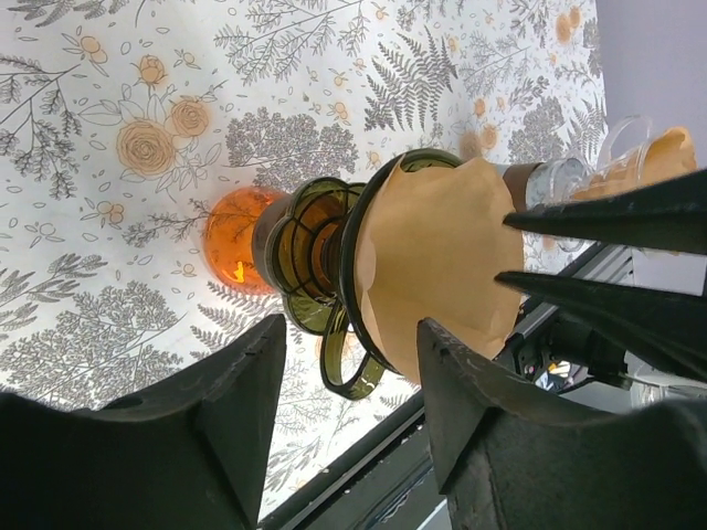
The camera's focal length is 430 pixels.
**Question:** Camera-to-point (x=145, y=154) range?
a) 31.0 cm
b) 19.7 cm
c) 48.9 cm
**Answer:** a

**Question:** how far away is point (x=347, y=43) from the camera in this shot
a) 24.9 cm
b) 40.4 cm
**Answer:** b

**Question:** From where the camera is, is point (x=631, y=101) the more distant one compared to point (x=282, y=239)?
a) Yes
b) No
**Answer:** a

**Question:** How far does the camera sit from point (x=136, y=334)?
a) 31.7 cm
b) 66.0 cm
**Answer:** a

